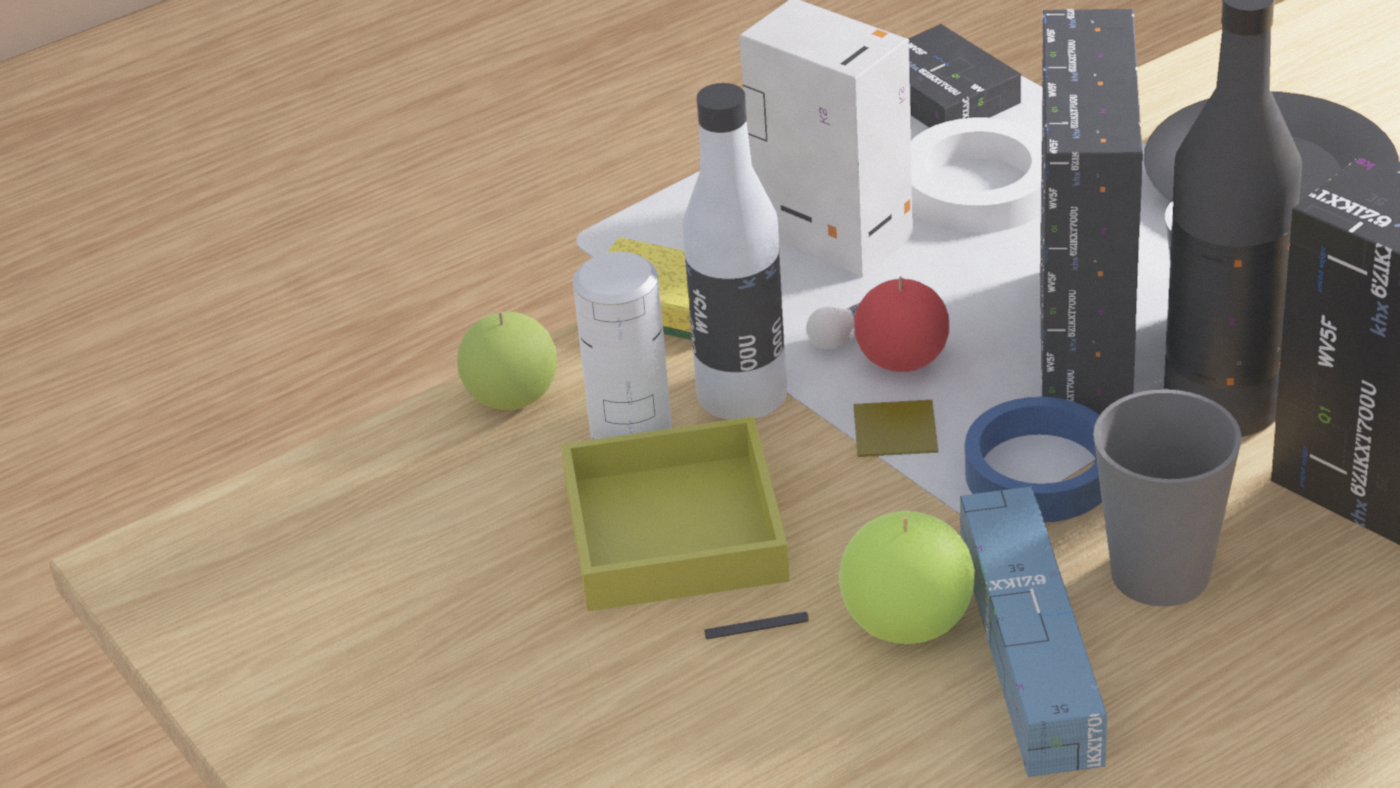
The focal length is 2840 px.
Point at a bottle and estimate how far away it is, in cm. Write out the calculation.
Pixel: (1233, 231)
Edges: (1172, 214), (1290, 220)
Span in the image = √((1290 − 1172)² + (220 − 214)²) = 118 px
Physical span ≈ 7.0 cm
Distance = focal length × physical span / span in the image = 2840 × 7.0 / 118 = 168.5 cm
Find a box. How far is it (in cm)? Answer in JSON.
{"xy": [957, 79], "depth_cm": 210.1}
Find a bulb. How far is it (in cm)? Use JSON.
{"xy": [830, 326], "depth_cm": 188.2}
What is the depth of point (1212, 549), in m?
1.672
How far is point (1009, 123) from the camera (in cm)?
205.7
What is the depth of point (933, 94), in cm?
208.8
